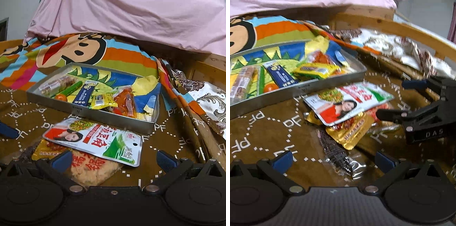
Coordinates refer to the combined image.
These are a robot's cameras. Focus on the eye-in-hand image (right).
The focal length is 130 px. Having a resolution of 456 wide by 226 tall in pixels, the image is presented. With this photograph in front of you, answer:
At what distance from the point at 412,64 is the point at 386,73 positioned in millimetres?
107

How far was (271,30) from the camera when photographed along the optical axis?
1.217ft

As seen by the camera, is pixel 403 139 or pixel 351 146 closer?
pixel 351 146

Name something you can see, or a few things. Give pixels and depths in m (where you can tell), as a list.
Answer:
- small orange (270, 88): 0.210 m
- blue stick pack (282, 75): 0.269 m
- metal tray (305, 88): 0.239 m
- dark clear-wrapped snack (336, 154)
- yellow packet (317, 70): 0.252 m
- gold packet (350, 132): 0.176 m

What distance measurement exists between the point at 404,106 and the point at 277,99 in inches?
9.99

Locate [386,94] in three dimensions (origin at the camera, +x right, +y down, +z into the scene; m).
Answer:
(0.084, -0.037, 0.240)

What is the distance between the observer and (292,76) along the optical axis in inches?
11.23

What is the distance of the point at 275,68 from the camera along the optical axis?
28.2 cm

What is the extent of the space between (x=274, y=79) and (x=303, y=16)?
0.700 m

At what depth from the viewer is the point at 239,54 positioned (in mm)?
278

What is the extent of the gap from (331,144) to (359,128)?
46mm

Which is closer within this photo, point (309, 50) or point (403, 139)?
point (403, 139)

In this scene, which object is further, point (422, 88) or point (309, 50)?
point (309, 50)

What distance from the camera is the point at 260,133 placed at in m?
0.158

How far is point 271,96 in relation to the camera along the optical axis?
0.206 meters

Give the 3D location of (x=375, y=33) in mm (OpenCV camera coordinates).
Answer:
(139, -332, 454)

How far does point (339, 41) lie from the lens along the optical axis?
0.401 m

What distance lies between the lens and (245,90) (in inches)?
7.76
